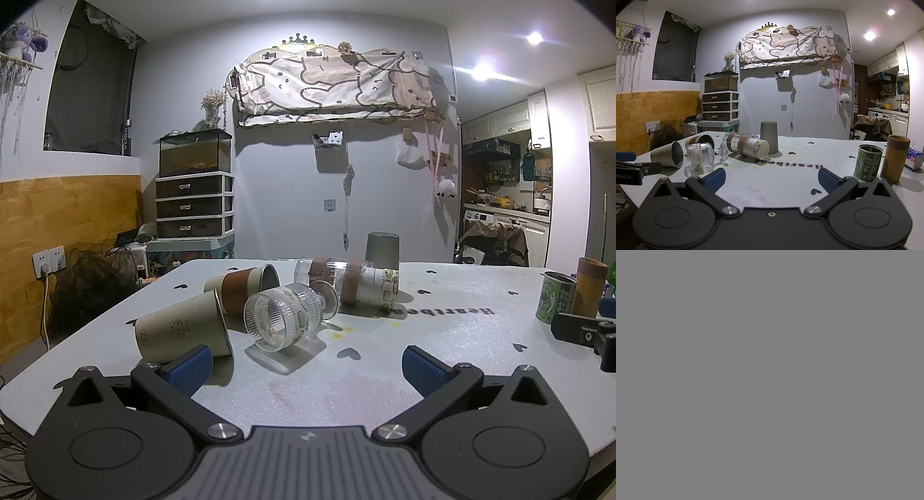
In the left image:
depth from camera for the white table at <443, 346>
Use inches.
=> About 13.5 inches
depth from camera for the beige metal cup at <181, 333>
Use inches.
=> About 10.9 inches
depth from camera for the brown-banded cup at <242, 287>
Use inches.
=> About 15.5 inches
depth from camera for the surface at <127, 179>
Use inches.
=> About 47.4 inches
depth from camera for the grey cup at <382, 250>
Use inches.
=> About 20.3 inches
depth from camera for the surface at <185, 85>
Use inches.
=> About 46.1 inches
